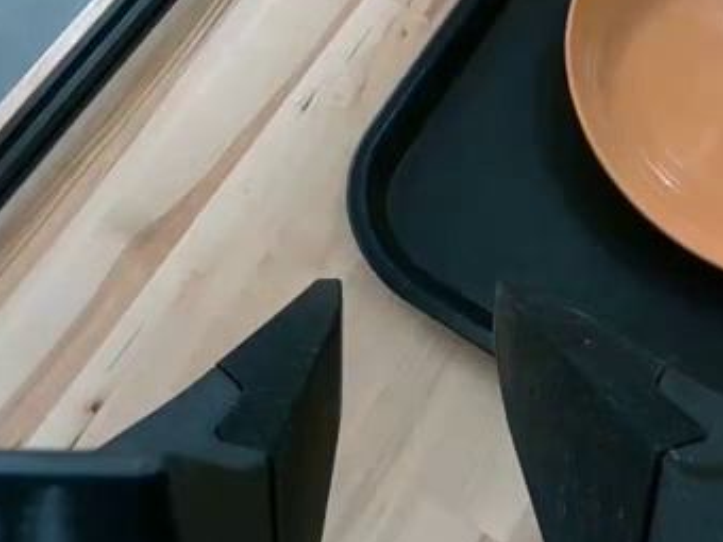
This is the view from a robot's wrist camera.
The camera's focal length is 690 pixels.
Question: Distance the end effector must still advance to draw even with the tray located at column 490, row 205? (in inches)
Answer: approximately 10.2 inches

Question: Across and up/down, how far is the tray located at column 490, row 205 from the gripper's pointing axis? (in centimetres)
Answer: 5.8 centimetres to the right and 8.0 centimetres down

